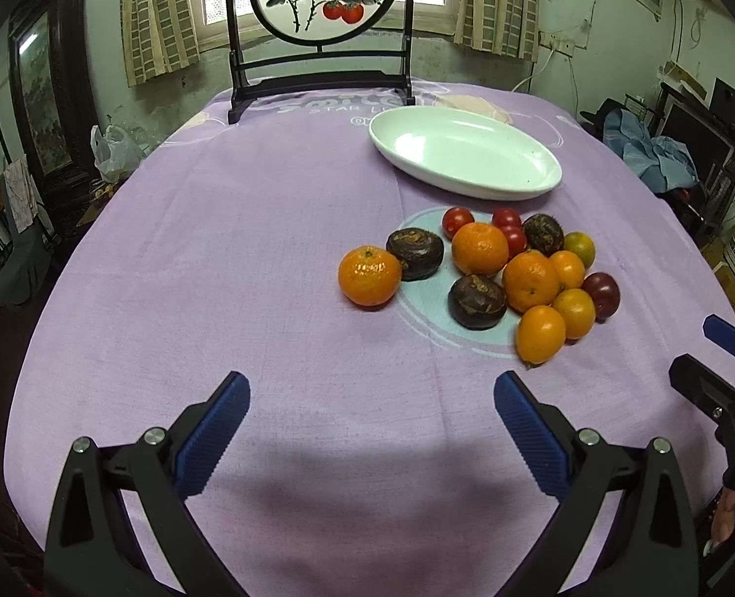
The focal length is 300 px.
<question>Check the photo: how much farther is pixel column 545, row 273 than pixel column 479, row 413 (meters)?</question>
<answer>Approx. 0.025 m</answer>
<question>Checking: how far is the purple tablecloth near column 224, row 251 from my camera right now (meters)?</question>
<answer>Approx. 0.243 m</answer>
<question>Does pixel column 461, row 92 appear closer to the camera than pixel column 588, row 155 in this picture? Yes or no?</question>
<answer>No</answer>
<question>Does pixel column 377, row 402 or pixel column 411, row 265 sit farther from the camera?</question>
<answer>Pixel column 411, row 265</answer>
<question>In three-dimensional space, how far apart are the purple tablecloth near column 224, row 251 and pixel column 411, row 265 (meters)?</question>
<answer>Approx. 0.162 m</answer>
